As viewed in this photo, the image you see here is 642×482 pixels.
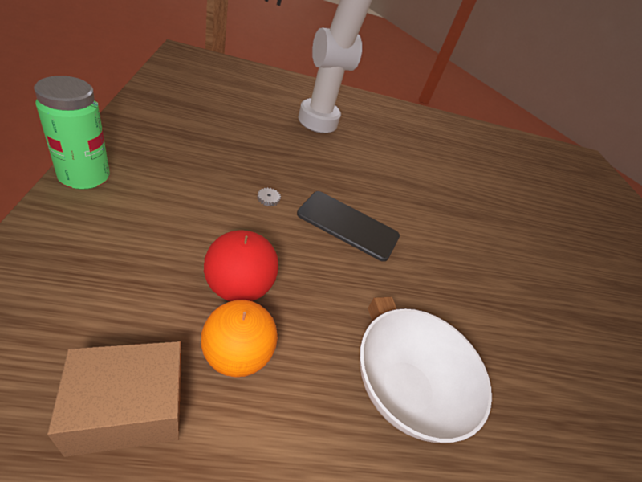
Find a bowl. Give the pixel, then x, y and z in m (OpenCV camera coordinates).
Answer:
(424,377), at (0.119, 0.155, 0.435)

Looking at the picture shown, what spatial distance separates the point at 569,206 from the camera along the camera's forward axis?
81.4 cm

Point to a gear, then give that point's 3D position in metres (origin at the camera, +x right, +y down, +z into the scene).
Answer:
[268, 197], at (-0.080, -0.067, 0.580)

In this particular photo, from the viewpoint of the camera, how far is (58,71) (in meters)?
1.92

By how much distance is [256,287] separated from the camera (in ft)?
1.34

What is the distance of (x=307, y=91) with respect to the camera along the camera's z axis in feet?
2.92

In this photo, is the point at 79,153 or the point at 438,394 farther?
the point at 79,153

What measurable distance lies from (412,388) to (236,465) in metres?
0.20

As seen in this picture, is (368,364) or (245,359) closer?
(245,359)

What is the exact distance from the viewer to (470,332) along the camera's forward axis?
1.649ft

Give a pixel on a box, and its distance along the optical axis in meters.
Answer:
[117,398], 0.295 meters

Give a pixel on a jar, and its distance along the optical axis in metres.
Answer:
(72, 131), 0.445 metres

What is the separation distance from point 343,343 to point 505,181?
583mm

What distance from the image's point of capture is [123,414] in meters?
0.29

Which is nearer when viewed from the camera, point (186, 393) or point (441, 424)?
point (186, 393)

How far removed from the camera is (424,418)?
39.9 cm

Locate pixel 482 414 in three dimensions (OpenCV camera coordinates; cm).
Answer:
(15.9, 17.0, 37.4)

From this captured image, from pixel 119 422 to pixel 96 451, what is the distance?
0.06 m

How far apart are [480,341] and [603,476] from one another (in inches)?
7.01

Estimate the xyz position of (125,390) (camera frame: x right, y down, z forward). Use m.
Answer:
(-0.154, 0.118, 0.300)

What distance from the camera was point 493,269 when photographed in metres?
0.61
